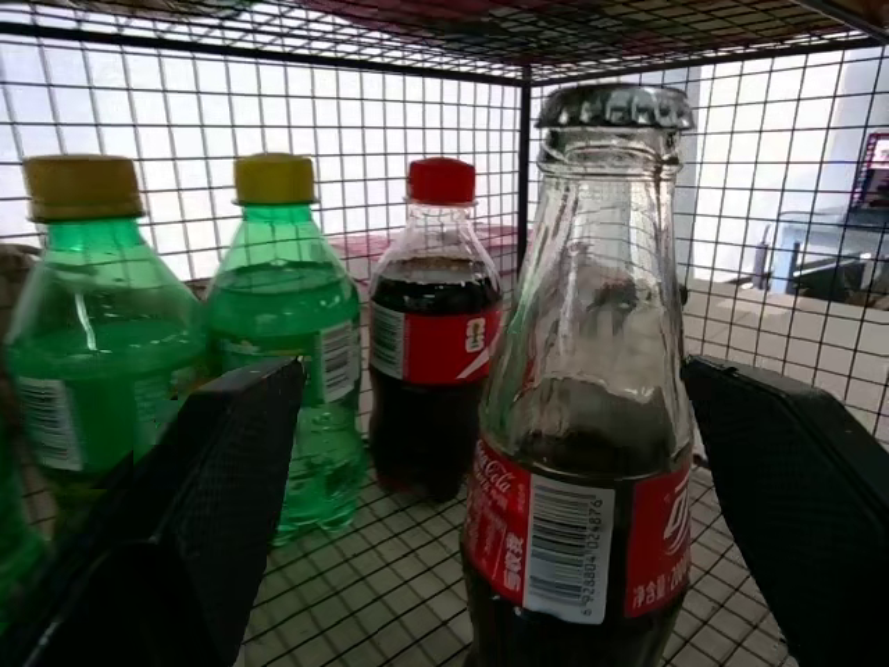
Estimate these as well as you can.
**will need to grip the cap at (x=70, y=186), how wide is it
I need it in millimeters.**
~19 millimeters

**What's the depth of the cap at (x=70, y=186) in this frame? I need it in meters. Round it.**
~0.17 meters

